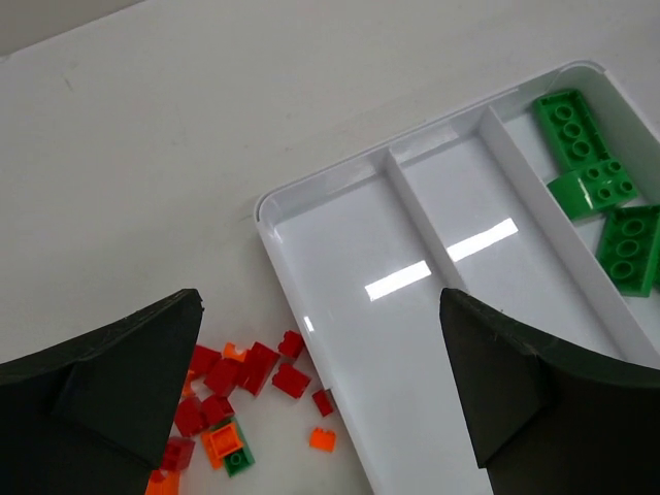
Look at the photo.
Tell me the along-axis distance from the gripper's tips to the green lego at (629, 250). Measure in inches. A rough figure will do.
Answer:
Approx. 3 in
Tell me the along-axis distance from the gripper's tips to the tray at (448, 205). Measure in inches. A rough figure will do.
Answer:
Approx. 5 in
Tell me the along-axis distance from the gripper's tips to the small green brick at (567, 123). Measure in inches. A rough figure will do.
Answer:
Approx. 7 in
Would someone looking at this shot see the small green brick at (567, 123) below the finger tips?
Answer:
No
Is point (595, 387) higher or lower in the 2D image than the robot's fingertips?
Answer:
Lower
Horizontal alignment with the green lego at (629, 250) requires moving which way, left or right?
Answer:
Right
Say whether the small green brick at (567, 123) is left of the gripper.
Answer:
No
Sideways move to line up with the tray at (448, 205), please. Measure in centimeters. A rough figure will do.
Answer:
Right: 9 cm
